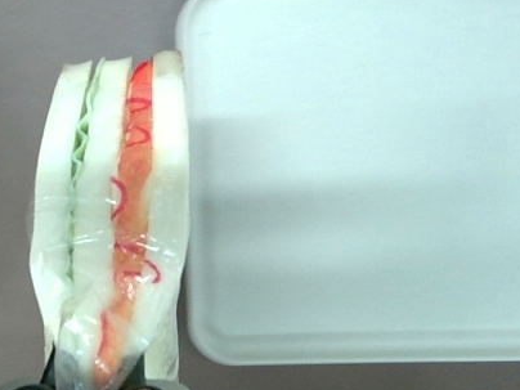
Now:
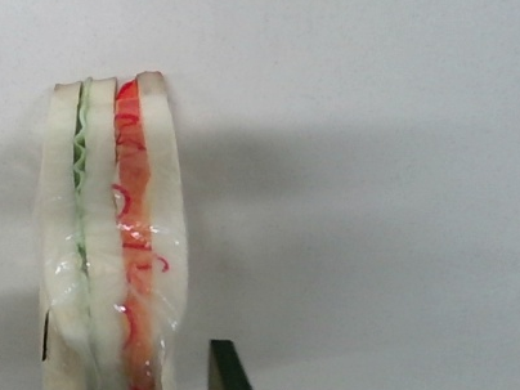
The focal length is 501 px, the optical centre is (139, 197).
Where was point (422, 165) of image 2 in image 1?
out of view
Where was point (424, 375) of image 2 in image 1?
out of view
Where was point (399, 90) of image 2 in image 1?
out of view
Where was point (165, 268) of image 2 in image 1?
moved
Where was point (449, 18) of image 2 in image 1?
out of view
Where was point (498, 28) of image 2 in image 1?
out of view
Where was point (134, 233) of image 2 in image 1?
moved
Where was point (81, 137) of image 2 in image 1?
moved
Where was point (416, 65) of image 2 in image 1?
out of view
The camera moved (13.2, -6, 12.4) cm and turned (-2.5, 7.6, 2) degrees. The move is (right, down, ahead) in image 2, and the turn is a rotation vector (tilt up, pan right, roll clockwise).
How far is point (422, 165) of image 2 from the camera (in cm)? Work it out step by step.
Match in image 1: out of view, so can't triangulate
Depth ~ 23.0 cm
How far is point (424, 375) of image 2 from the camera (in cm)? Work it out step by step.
Match in image 1: out of view, so can't triangulate
Depth ~ 25.7 cm
